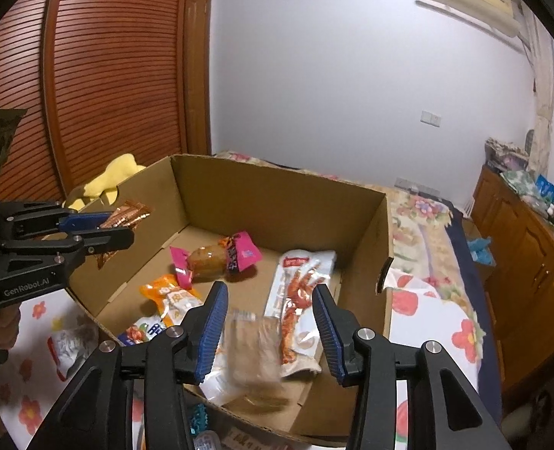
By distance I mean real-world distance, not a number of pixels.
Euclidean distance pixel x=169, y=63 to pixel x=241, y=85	110cm
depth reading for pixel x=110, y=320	22cm
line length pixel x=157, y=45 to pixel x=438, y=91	185cm
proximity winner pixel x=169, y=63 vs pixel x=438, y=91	pixel x=169, y=63
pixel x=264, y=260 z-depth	32cm
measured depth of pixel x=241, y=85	182cm
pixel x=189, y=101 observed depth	106cm
